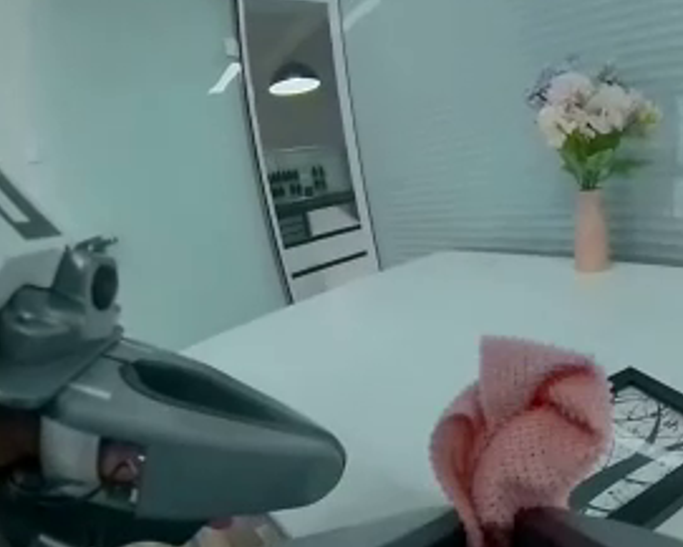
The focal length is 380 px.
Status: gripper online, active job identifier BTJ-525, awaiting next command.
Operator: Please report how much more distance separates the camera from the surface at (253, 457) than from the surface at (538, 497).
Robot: 4.0 centimeters.
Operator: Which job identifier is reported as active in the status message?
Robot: The active job identifier is BTJ-525.
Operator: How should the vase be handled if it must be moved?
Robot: Grip it firmly around its body and keep it upright so that it does not tip over.
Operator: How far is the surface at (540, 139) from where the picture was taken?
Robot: 60.4 centimeters.
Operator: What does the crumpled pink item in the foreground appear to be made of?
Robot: Woven or knitted fabric
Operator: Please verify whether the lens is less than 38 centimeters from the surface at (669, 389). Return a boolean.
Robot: True
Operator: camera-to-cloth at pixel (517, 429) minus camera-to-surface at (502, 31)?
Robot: -52.5 centimeters.
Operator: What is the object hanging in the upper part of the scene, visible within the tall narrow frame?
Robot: It is a dome-shaped lamp that is lit.
